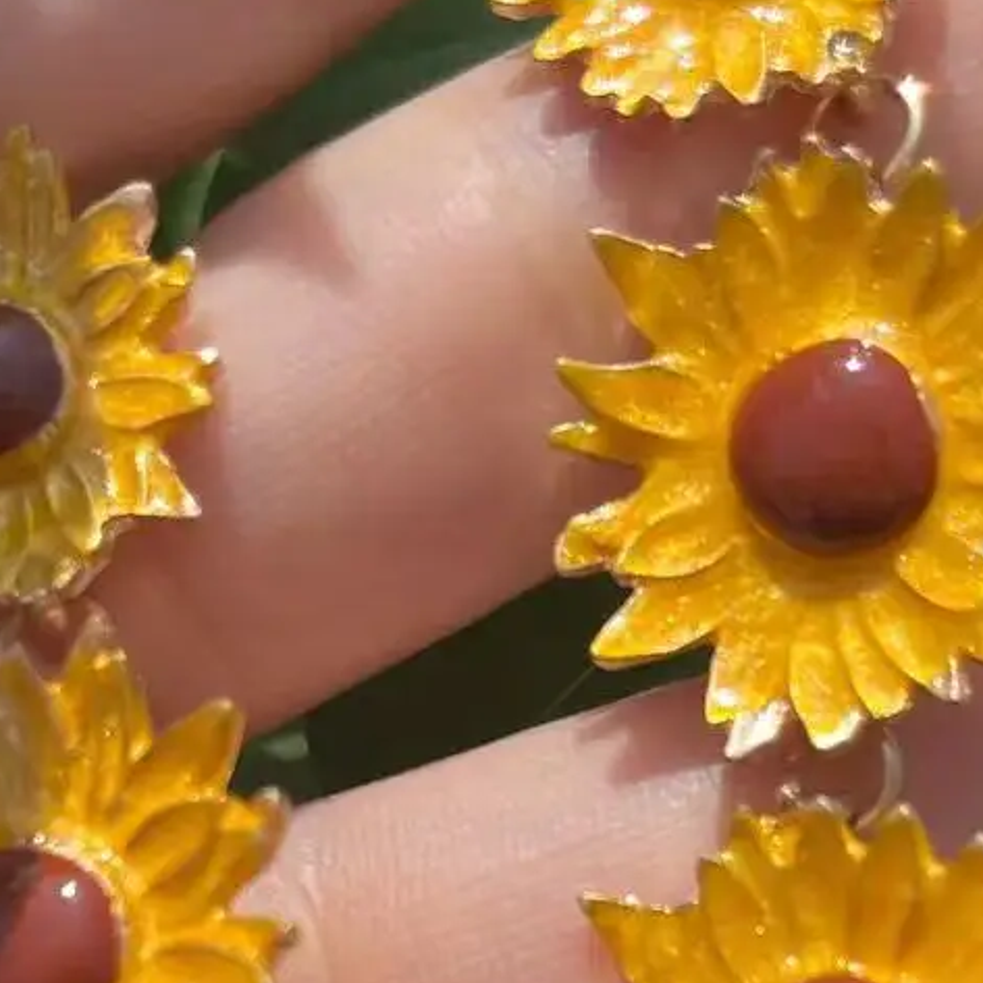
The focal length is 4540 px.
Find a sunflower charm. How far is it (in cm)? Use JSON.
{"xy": [836, 445], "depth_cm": 15.7}
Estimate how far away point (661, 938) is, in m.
0.158
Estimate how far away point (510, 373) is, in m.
0.165
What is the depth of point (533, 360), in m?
0.165
